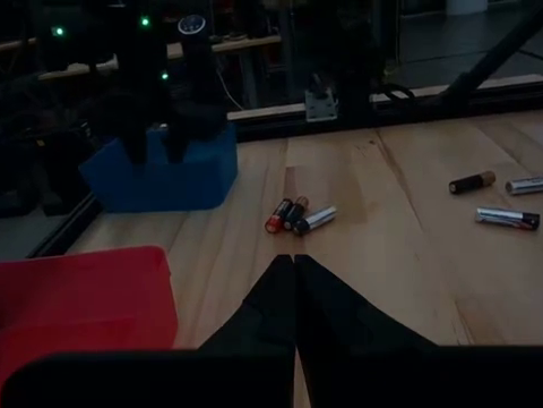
[request] Point (x=373, y=241) or point (x=480, y=134), which one's closer?
[reply] point (x=373, y=241)
[request] Please identify which of point (x=293, y=203) and point (x=365, y=271) is nearest the camera.
[reply] point (x=365, y=271)
[request] Say the depth of point (x=534, y=160). Measure in m.
[reply] 0.44 m
[request] Could you estimate how far point (x=43, y=275) is from the camera, in m?
[reply] 0.28 m
[request] Give the depth of point (x=279, y=175) relative to the camera. Measure in m.
[reply] 0.50 m
[request] From point (x=279, y=175), how far is point (x=43, y=275), in m?
[reply] 0.31 m
[request] Now find how far point (x=480, y=134) is from point (x=293, y=203). Measure in m.
[reply] 0.30 m
